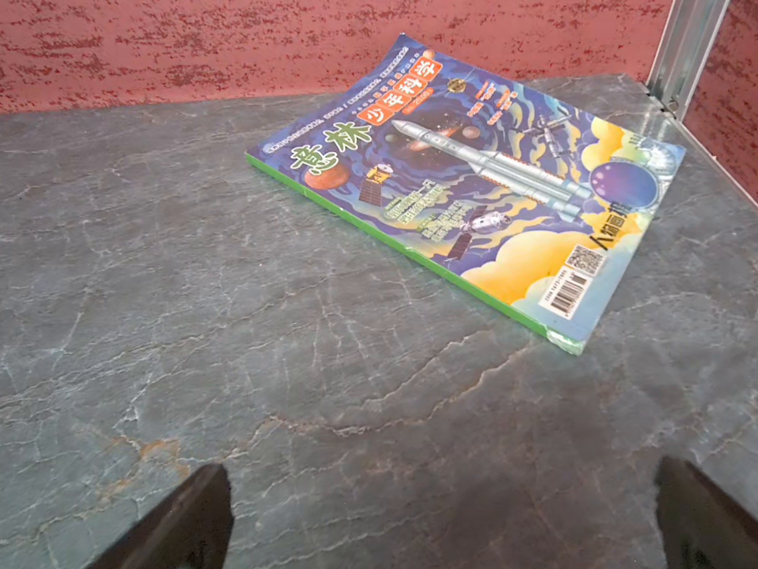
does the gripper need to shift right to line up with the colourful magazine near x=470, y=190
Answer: yes
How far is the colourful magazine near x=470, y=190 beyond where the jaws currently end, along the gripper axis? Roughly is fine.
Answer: Around 9 inches to go.
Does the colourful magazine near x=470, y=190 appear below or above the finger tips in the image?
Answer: The colourful magazine near x=470, y=190 appears above the finger tips in the image.
